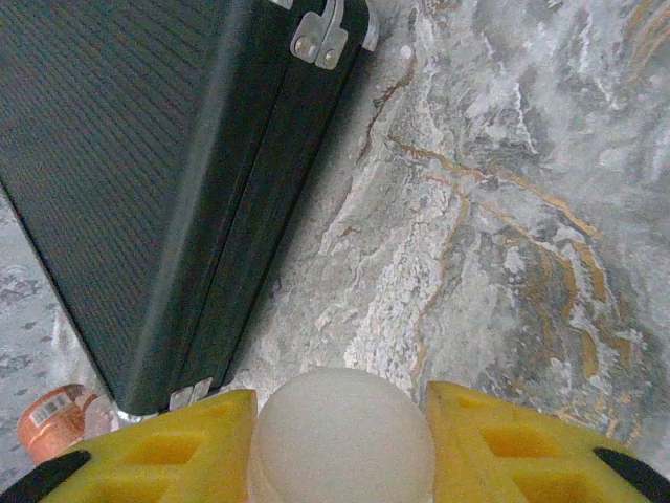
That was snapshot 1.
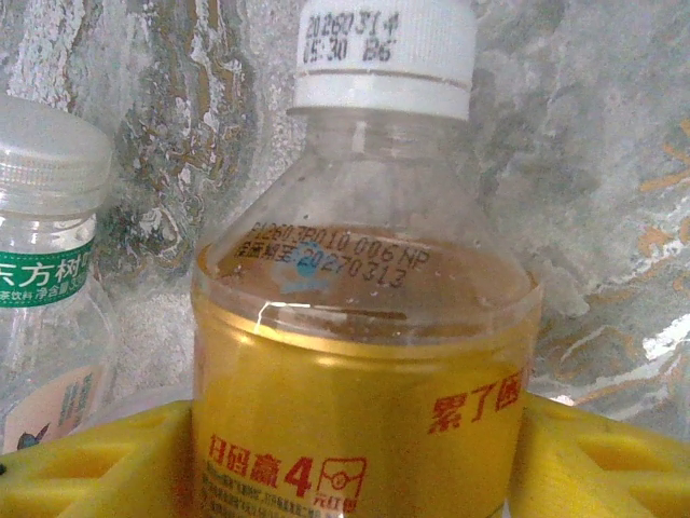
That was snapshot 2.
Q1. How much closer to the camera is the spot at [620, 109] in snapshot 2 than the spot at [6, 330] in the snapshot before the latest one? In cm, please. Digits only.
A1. 36.1

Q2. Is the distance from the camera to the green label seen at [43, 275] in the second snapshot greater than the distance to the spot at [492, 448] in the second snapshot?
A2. yep

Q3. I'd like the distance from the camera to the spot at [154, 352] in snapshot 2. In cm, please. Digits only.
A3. 15.9

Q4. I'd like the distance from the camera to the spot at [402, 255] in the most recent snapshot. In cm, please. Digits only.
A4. 6.6

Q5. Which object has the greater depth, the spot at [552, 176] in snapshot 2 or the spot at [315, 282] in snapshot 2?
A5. spot at [552, 176] in snapshot 2

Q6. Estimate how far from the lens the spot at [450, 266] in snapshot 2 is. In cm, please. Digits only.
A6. 6.7

